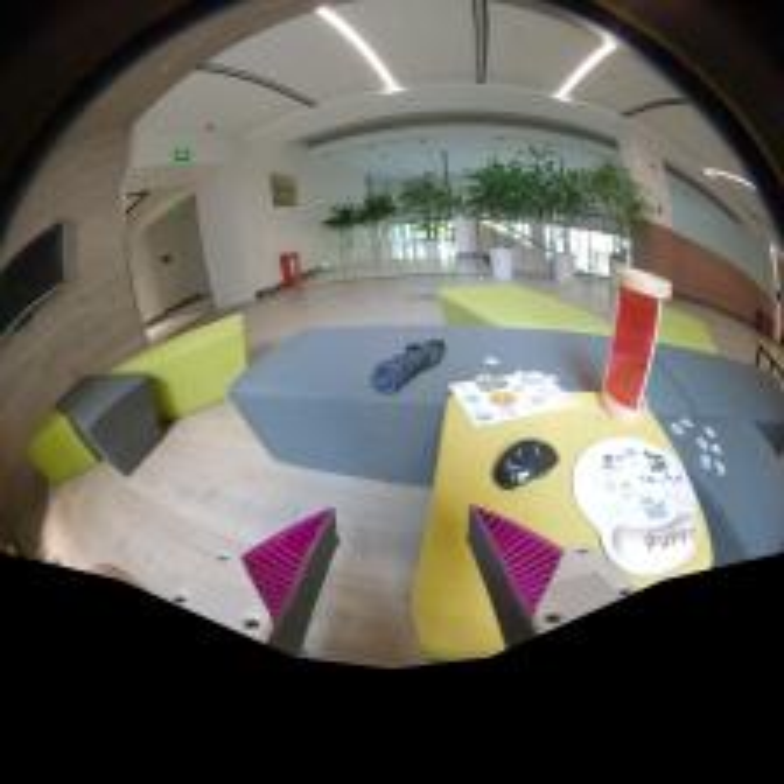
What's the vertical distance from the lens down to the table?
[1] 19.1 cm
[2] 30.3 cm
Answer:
[2] 30.3 cm
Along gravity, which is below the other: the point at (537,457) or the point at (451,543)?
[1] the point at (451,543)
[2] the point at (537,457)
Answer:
[1] the point at (451,543)
